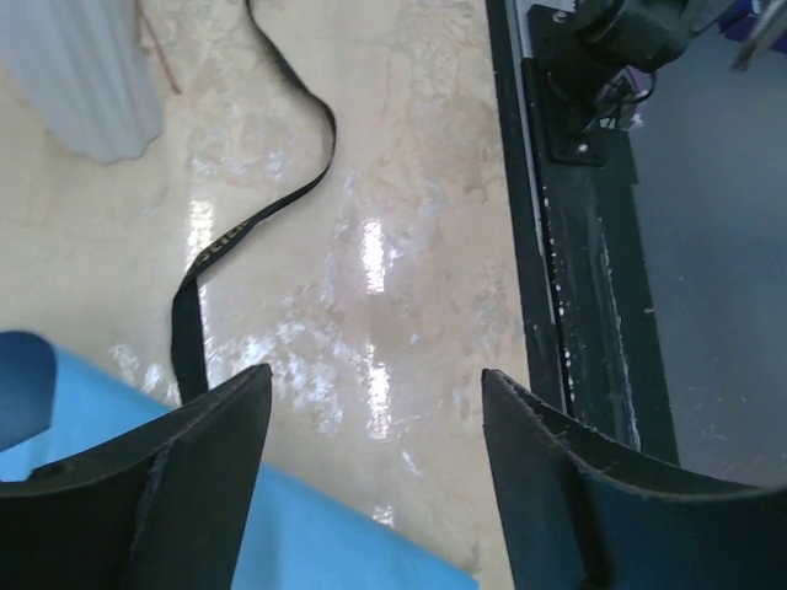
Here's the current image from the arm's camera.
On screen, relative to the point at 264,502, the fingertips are higher.
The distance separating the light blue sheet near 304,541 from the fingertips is 0.18 m.
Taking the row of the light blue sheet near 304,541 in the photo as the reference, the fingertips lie above it.
